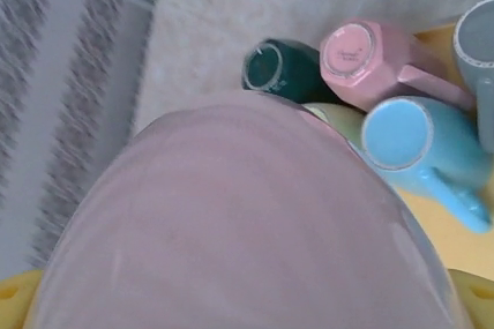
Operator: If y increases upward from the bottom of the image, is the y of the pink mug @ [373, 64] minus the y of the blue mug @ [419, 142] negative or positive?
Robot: positive
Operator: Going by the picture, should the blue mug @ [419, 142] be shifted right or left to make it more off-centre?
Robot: right
